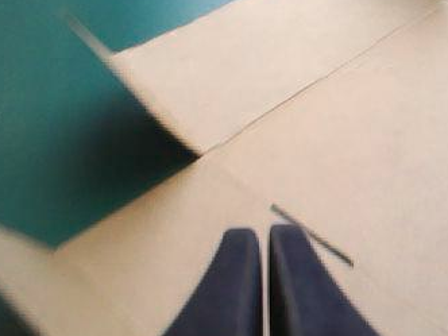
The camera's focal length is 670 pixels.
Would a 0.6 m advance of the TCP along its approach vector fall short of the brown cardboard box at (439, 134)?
no
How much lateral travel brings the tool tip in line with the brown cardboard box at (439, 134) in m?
right: 0.122 m
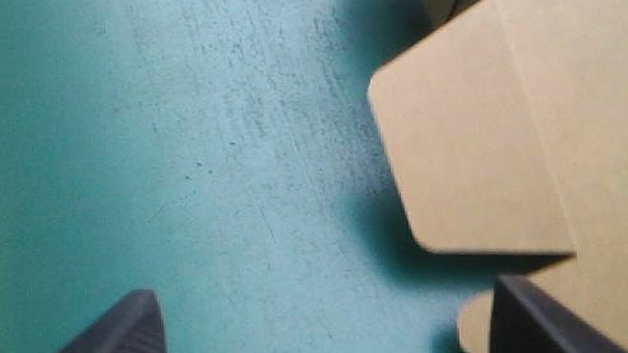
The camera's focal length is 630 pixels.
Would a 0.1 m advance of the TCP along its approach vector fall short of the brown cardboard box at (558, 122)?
yes
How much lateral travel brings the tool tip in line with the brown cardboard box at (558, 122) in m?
right: 0.119 m
